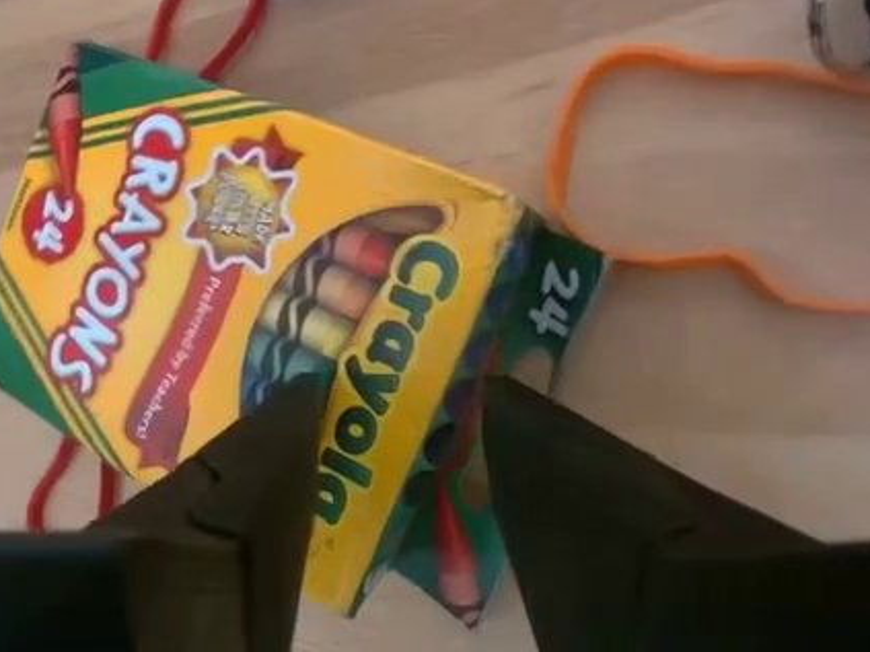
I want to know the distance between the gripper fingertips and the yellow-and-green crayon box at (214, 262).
41 millimeters
